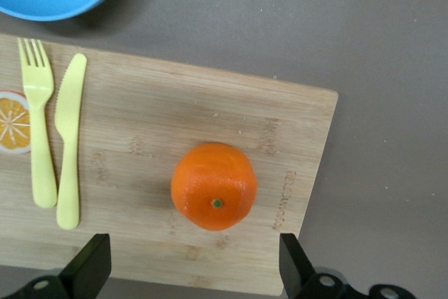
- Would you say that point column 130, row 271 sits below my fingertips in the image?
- Yes
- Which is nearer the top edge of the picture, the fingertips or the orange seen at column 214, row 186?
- The orange seen at column 214, row 186
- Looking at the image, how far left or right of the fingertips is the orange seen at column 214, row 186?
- 1.0 cm to the right
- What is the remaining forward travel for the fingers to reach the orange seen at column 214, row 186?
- About 6.2 cm
